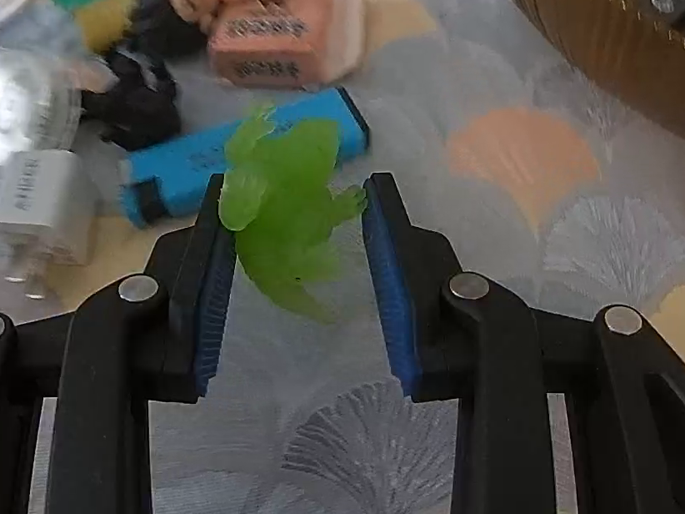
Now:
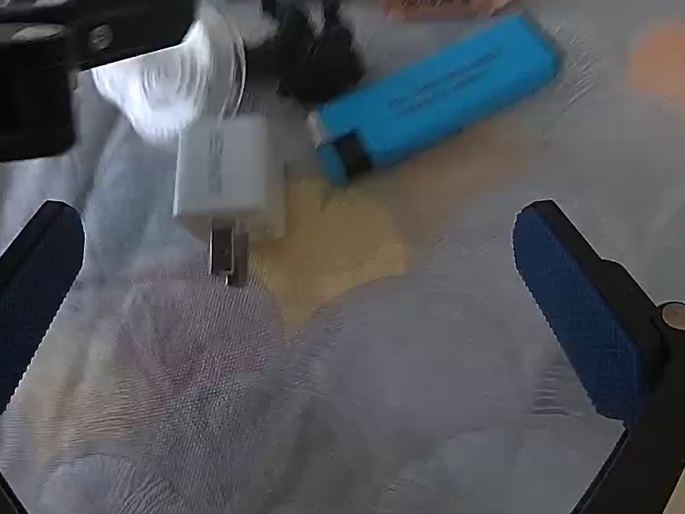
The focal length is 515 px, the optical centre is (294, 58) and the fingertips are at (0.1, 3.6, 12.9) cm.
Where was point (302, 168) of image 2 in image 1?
[111, 207]
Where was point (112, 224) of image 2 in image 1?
out of view
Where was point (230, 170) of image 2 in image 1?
[36, 192]
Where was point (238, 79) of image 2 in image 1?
[71, 122]
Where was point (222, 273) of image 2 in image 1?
[21, 281]
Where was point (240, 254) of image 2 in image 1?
[38, 270]
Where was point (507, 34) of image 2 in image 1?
[321, 107]
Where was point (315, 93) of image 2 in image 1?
[132, 142]
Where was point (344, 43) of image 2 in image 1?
[167, 99]
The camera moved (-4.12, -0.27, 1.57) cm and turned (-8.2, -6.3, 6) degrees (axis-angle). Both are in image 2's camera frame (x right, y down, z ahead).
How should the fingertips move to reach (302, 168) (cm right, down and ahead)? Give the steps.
In image 1: (111, 207)
Lens distortion: too large to triangulate
Depth ≈ 15.8 cm
Right of the camera = (x - centre x) * depth / focal length = (302 - 294) * 15.8 / 515 = 0.2 cm
Down from the camera = (y - centre y) * depth / focal length = (168 - 58) * 15.8 / 515 = 3.4 cm
Offset = (right, down, depth) - fingertips = (0.2, 3.4, 15.8) - (0.1, 3.6, 12.9) = (0.1, -0.2, 2.9) cm
Would closing now pinch that exact spot? no
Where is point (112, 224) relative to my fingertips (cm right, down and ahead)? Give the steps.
In image 1: out of view, so can't triangulate
Depth ≈ 15.9 cm
Right of the camera ≈ -6.1 cm
Down from the camera ≈ 5.6 cm
Offset = (right, down, depth) - fingertips = (-6.1, 5.6, 15.9) - (0.1, 3.6, 12.9) = (-6.2, 2.0, 3.0) cm
Would closing now pinch that exact spot? no
